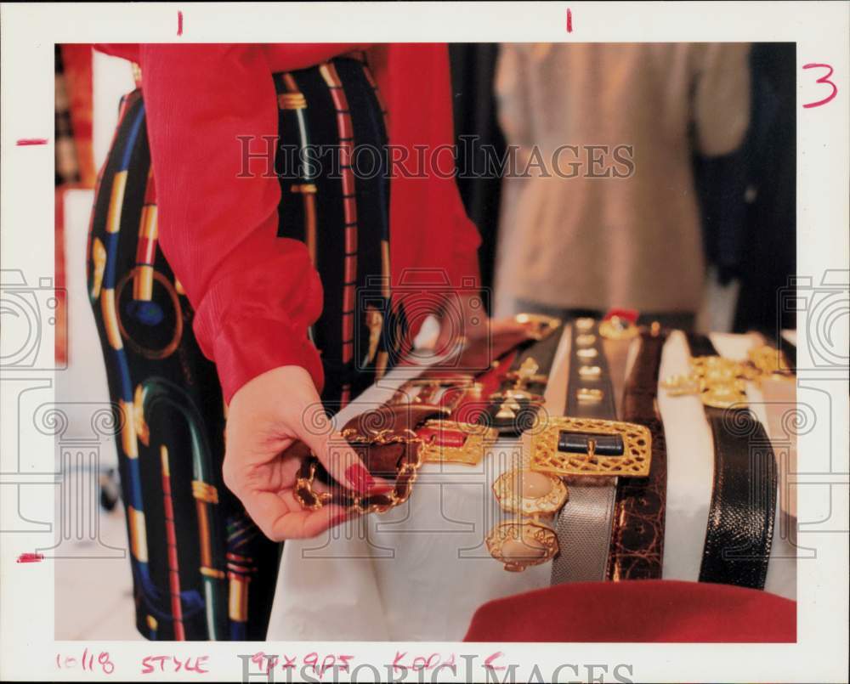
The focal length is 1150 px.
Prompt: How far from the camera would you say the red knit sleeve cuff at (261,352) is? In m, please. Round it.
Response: 1.07 m

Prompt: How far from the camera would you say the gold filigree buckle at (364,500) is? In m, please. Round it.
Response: 1.07 m

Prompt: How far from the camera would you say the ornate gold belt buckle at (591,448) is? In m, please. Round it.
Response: 1.07 m

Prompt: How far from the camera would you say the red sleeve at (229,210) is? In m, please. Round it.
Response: 1.08 m

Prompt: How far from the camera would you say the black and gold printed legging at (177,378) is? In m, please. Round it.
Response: 1.10 m

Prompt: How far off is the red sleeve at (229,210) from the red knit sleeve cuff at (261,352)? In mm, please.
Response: 136 mm

